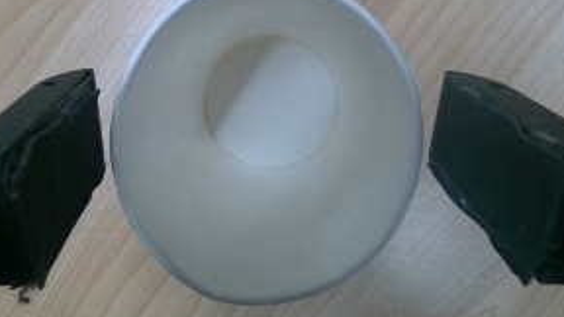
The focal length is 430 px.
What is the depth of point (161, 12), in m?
0.174
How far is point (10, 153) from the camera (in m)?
0.067
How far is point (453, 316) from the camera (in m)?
0.178
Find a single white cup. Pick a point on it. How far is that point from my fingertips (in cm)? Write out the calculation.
Where the fingertips would meet: at (278, 107), depth ≈ 11.2 cm
Single white cup: at (267, 149), depth ≈ 17.7 cm
Forward = object depth − fingertip depth = 17.7 − 11.2 = 6.5 cm
Right of the fingertips ≈ 0.1 cm
Down from the fingertips ≈ 1.9 cm
Total distance = √(forward² + right² + down²) = √(6.5² + 0.1² + 1.9²) = 6.8 cm
